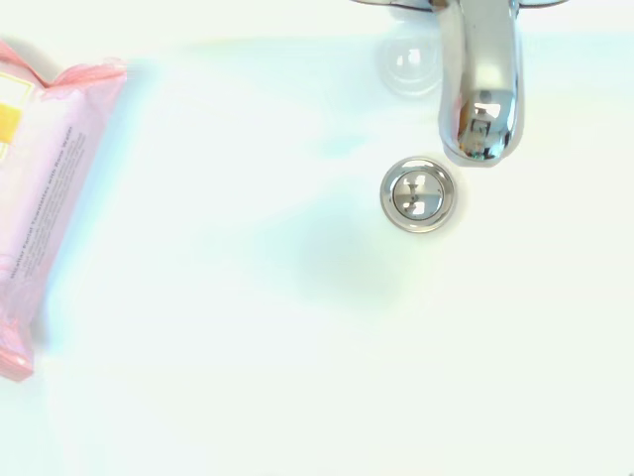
Tell me the distance from the viewpoint to the drain seen at (420, 194). Report lengths in centimetres. 41.5
Give an estimate of the distance between the drain seen at (420, 194) and the pink wipes pack seen at (45, 198). Report lengths in centimetres. 26.0
Work out how far the pink wipes pack seen at (45, 198) is from the camera's viewpoint. Report lengths in centimetres. 41.3
I want to know how far point (96, 131) is from the camera. Report lengths in centimetres. 42.6
What's the distance from my viewpoint to point (135, 392) in centimetres? 42.7
How far into the scene is point (54, 162), counting from the camera in centimetres? 40.8
